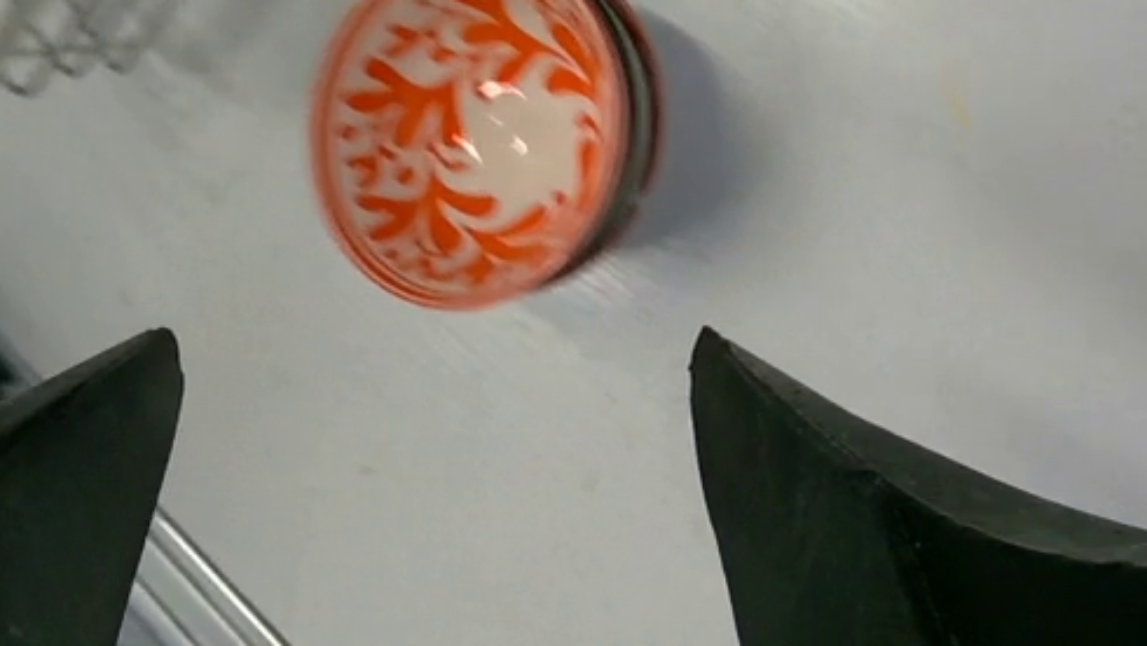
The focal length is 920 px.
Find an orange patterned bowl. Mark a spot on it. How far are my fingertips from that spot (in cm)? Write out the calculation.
Where the fingertips would meet: at (430, 356), depth ≈ 14.9 cm
Orange patterned bowl: at (483, 118), depth ≈ 33.0 cm
Ahead = object depth − fingertip depth = 33.0 − 14.9 = 18.1 cm
Right of the fingertips ≈ 1.3 cm
Down from the fingertips ≈ -6.3 cm
Straight-line distance = √(ahead² + right² + down²) = √(18.1² + 1.3² + (-6.3)²) = 19.2 cm
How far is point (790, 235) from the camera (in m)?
0.322
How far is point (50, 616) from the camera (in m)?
0.103
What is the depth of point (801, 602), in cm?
9.8
